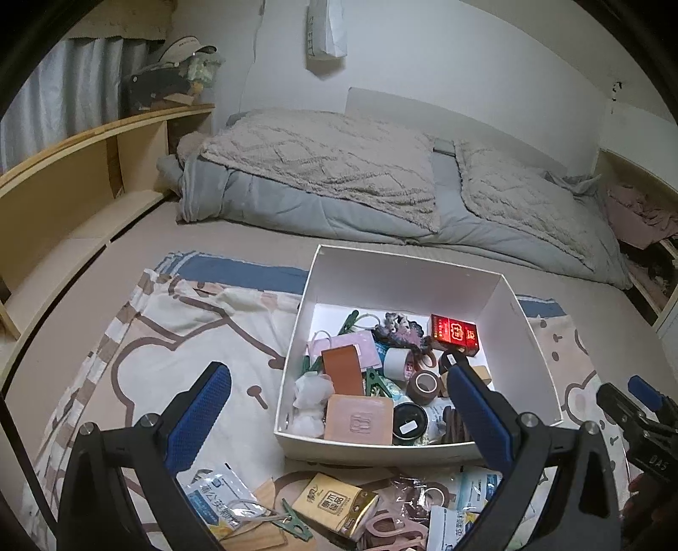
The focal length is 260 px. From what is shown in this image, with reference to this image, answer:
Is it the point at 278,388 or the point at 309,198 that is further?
the point at 309,198

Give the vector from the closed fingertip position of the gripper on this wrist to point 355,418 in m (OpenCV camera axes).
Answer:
(0.021, 0.106, 0.131)

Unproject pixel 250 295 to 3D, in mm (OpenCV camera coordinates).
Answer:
(-140, 8, 407)

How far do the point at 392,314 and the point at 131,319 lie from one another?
1.367 feet

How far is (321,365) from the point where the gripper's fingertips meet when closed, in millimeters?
207

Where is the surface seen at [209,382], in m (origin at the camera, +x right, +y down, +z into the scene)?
(-0.050, 0.036, 0.090)

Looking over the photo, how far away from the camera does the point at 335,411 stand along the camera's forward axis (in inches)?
10.50

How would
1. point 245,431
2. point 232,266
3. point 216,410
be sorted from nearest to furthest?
point 216,410
point 245,431
point 232,266

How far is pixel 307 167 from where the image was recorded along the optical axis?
0.629 metres

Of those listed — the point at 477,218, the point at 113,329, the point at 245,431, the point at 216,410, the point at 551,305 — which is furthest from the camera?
the point at 477,218

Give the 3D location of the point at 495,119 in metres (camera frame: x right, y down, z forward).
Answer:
(0.686, -0.737, 0.786)

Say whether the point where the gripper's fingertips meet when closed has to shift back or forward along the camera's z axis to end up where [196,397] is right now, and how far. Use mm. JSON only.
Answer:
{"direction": "back", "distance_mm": 51}

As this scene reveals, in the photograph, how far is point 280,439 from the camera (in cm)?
18.5

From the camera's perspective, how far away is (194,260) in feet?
1.564

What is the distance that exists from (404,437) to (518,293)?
0.543 metres

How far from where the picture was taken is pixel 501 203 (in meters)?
0.680

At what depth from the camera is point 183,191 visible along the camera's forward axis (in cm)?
56.1

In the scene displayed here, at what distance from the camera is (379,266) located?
0.381 metres

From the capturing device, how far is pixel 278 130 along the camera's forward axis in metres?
0.634

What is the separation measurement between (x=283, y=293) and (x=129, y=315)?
270mm

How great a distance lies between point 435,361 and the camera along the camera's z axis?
364 mm

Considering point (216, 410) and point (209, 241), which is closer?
point (216, 410)

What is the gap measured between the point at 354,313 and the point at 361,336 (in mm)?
36

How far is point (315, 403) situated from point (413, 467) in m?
0.142

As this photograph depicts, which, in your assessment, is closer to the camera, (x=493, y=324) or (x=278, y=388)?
(x=278, y=388)

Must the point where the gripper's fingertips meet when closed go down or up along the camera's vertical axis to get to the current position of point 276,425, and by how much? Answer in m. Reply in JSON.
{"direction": "down", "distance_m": 0.071}

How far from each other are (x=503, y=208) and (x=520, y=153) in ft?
1.639
